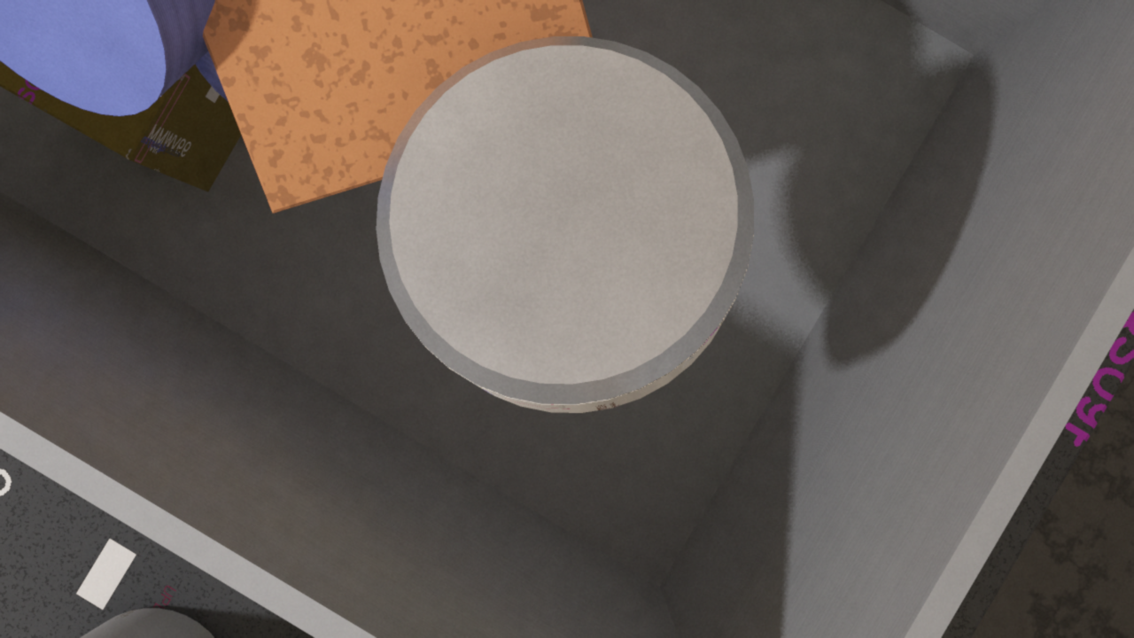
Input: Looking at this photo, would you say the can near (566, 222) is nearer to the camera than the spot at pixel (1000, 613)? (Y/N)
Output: Y.
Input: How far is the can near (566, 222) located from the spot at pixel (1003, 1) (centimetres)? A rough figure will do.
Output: Approximately 23 centimetres.
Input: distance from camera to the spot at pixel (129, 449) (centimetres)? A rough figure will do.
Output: Approximately 21 centimetres.
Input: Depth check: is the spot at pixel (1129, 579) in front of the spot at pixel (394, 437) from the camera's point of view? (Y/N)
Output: N.
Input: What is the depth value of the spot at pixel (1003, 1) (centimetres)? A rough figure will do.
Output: Approximately 36 centimetres.
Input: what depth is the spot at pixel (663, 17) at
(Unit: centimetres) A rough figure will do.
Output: Approximately 41 centimetres.
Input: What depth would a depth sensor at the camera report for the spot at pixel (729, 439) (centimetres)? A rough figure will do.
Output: Approximately 41 centimetres.
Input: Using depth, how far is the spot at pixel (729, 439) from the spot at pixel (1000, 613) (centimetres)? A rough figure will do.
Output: Approximately 89 centimetres.
